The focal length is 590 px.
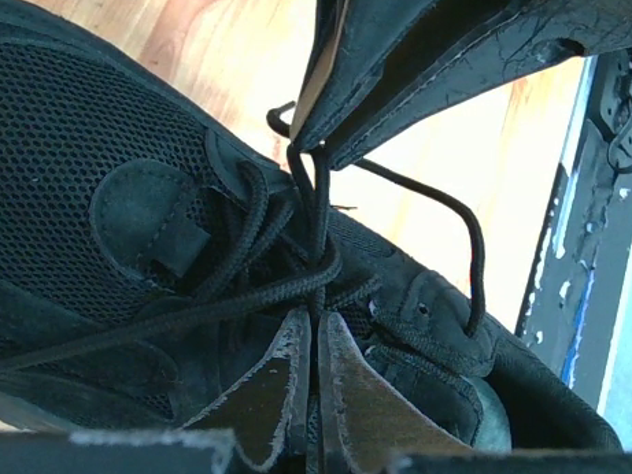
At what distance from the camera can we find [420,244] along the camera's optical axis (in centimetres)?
31.0

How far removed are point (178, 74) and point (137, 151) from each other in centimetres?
9.4

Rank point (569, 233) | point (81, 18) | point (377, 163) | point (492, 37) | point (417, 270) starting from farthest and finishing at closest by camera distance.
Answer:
point (569, 233), point (377, 163), point (81, 18), point (417, 270), point (492, 37)

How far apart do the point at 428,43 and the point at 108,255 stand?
83 mm

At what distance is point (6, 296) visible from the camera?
0.130 meters

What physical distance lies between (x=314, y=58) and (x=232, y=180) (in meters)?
0.041

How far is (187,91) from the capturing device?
0.737 feet

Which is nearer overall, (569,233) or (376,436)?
(376,436)

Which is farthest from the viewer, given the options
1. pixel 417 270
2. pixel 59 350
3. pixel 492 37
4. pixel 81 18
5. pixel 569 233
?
pixel 569 233

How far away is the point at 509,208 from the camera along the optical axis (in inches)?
14.35

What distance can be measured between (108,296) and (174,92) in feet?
0.183

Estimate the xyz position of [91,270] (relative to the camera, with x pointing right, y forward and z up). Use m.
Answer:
(-0.051, 0.133, -0.008)

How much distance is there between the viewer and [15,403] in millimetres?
146

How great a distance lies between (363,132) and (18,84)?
80mm

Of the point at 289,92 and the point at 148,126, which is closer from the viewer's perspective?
the point at 148,126

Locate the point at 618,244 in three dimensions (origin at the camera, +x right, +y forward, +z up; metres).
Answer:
(0.236, 0.457, -0.006)

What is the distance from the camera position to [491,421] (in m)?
0.175

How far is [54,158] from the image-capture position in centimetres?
12.9

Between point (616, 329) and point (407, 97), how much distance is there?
398mm

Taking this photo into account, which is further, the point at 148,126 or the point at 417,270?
the point at 417,270

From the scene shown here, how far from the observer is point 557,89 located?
0.404 meters

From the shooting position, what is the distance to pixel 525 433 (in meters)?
0.229

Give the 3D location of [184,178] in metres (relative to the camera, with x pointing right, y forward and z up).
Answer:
(-0.032, 0.147, 0.014)
